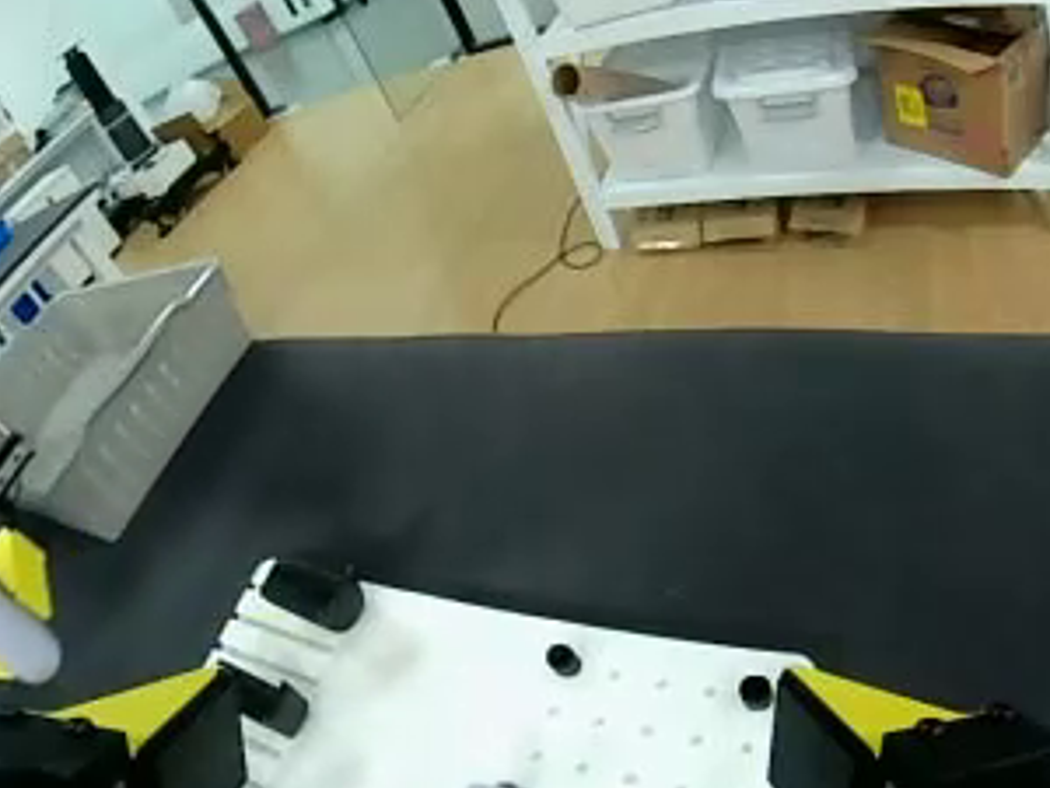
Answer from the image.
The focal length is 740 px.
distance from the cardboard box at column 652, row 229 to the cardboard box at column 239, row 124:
117.4 inches
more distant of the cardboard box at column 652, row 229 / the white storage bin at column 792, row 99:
the cardboard box
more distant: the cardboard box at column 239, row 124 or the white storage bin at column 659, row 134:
the cardboard box
